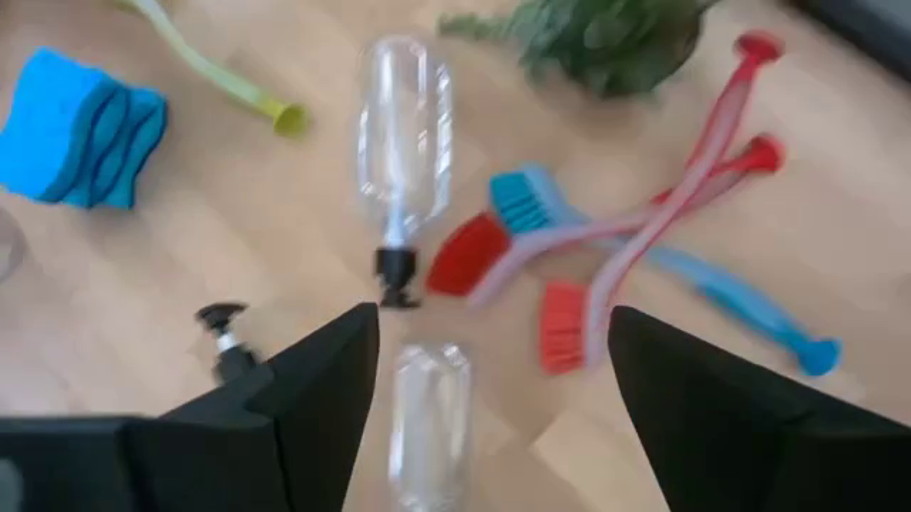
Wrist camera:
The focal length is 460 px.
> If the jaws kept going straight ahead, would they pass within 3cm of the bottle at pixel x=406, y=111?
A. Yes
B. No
B.
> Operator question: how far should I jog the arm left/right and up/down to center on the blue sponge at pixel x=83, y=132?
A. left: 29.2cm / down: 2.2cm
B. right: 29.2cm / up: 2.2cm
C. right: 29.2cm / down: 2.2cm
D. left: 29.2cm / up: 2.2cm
D.
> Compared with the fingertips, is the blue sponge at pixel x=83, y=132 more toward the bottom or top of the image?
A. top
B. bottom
A.
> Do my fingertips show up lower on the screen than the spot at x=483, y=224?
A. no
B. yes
B.
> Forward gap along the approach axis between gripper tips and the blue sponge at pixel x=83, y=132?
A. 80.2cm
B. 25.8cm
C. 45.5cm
B.
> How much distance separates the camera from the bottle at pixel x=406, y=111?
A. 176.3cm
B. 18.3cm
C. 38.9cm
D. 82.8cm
C.
